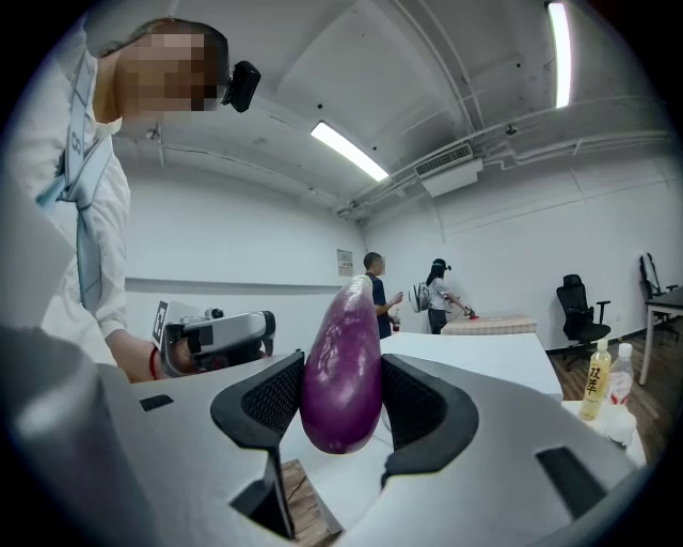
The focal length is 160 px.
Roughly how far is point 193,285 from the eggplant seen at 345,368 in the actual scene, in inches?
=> Roughly 94.6 inches in a straight line.
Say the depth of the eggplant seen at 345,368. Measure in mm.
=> The camera is 70 millimetres from the eggplant seen at 345,368.
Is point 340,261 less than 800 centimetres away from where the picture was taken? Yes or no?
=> yes
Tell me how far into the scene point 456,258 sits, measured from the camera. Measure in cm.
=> The camera is 234.0 centimetres from point 456,258.
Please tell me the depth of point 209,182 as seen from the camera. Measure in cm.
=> Point 209,182 sits about 175.1 centimetres away.
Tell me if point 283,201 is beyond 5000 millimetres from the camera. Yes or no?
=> no
